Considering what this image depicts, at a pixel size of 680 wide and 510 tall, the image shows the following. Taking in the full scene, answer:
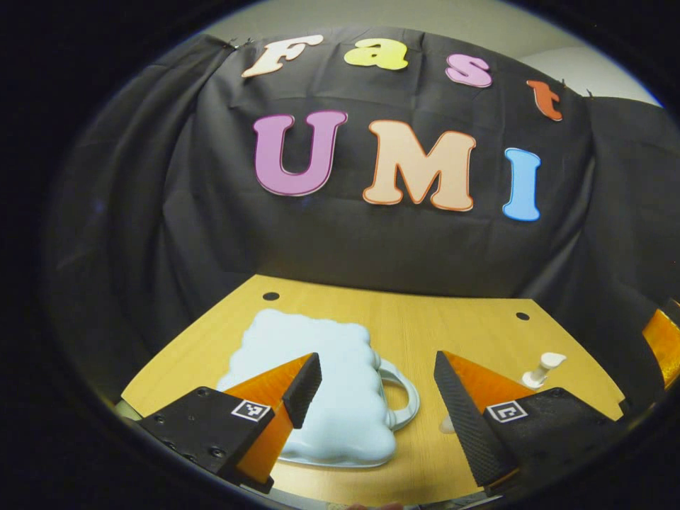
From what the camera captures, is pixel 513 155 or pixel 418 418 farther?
pixel 513 155

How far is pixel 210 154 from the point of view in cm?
63.6

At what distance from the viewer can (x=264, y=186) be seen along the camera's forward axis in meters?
0.66

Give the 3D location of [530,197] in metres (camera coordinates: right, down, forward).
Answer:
(0.611, -0.224, 0.528)

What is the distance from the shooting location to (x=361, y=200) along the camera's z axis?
62.3 cm

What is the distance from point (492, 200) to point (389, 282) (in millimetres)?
452

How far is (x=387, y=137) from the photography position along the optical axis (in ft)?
1.78

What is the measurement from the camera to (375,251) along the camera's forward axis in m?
0.68

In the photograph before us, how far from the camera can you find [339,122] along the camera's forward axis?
1.790 feet

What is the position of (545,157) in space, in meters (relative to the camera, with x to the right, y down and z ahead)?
(0.673, -0.395, 0.458)

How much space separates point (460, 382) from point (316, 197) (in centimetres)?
63.6

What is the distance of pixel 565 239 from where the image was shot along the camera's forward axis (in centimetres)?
51.7

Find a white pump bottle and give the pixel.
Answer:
[542,368]

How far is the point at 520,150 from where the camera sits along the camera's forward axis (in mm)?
484

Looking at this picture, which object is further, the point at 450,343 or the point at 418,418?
the point at 450,343

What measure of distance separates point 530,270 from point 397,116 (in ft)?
2.40

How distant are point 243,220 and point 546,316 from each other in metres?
1.16

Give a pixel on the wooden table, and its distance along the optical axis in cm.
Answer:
(423, 319), 61.1 cm
